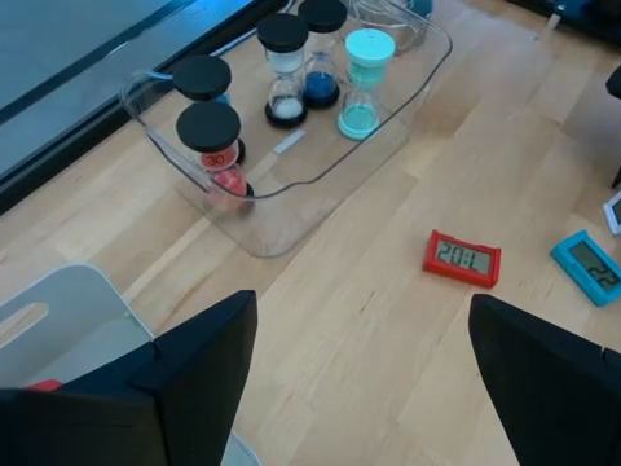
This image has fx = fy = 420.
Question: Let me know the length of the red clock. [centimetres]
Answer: 6.2

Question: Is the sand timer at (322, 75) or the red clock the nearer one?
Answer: red clock

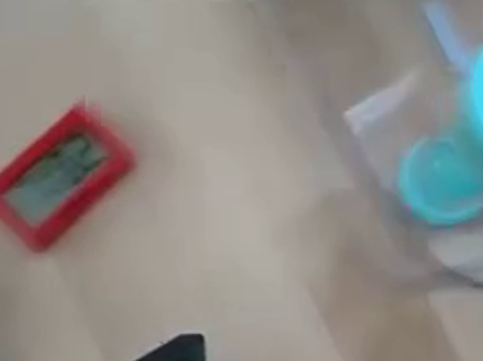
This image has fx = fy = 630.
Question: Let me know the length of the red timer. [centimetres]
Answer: 6.0

